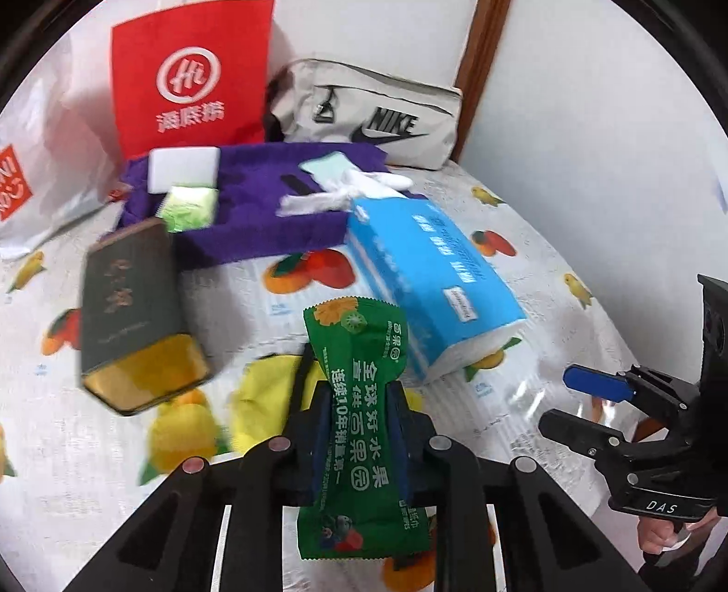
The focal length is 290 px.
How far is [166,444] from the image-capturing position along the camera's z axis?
0.13m

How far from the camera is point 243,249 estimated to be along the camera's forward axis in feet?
0.78

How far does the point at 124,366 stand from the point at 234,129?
0.37 m

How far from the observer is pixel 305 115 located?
0.37m

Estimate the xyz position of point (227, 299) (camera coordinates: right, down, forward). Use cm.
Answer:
(-11.1, 0.1, 21.4)

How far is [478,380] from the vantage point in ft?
0.69

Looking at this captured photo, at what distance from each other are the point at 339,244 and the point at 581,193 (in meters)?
0.53

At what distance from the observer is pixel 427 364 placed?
18.3 cm

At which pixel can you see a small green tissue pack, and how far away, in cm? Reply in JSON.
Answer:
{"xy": [189, 209], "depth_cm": 22.7}

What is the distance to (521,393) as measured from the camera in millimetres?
208

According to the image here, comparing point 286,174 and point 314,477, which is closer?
point 314,477

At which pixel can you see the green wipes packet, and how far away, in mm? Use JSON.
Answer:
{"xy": [357, 440], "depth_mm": 104}

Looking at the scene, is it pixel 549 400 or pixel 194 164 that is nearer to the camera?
pixel 549 400

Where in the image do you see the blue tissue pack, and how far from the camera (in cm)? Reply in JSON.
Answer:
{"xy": [432, 283], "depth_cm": 18.8}

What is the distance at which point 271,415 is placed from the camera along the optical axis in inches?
5.28

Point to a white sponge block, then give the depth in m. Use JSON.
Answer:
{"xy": [184, 169], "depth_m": 0.252}

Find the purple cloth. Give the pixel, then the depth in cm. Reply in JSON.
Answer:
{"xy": [270, 218], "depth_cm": 23.5}

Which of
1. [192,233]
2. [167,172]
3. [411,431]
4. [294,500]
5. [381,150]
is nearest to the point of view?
[294,500]

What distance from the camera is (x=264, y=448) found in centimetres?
7.2

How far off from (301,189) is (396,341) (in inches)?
10.78

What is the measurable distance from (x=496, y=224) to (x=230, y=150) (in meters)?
0.41

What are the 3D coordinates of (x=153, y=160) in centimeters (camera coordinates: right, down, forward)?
(-23.0, -15.6, 22.5)

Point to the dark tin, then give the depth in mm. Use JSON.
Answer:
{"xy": [131, 315], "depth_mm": 118}
